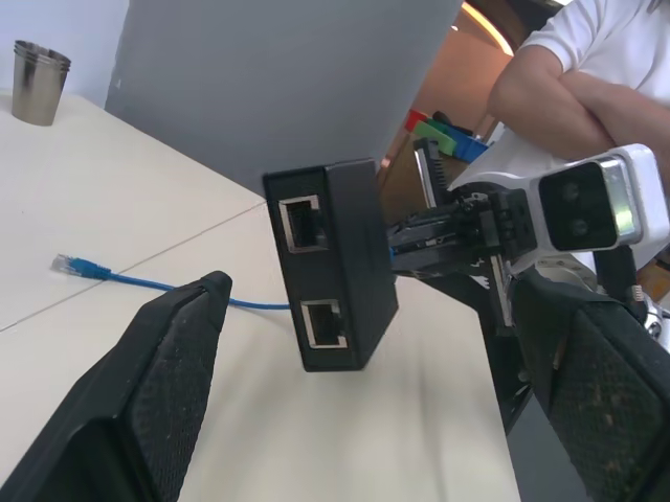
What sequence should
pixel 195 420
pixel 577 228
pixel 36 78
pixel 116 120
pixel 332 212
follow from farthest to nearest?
pixel 116 120 > pixel 36 78 > pixel 577 228 > pixel 332 212 > pixel 195 420

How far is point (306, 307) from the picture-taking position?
12.3cm

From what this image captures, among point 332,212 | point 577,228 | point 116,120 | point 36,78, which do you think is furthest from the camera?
point 116,120

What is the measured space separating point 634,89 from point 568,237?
0.702m

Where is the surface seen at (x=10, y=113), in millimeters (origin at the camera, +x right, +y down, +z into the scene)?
(-427, -184, 537)

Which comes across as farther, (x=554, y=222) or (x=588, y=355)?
(x=554, y=222)

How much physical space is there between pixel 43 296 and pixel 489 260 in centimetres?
30.5

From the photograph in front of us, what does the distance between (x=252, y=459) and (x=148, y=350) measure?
0.224 metres

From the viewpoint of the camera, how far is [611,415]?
65 millimetres

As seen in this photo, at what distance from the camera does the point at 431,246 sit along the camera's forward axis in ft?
0.631

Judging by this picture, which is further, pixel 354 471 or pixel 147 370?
pixel 354 471

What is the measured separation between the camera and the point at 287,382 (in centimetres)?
33.0

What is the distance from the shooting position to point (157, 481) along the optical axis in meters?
0.064

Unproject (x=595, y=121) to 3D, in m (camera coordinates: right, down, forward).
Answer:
(0.410, -0.207, 0.643)

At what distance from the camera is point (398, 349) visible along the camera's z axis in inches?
17.49

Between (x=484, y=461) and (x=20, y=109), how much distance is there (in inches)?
26.48

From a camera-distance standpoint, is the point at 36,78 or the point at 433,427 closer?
the point at 433,427

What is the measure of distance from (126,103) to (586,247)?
2.724 ft

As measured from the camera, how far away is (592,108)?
2.118 ft

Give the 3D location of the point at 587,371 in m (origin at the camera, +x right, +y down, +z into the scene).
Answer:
(0.044, 0.021, 0.070)

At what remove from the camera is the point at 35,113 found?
1.752ft

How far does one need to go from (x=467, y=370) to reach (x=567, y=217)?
0.337 metres

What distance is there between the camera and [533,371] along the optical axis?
0.088 metres
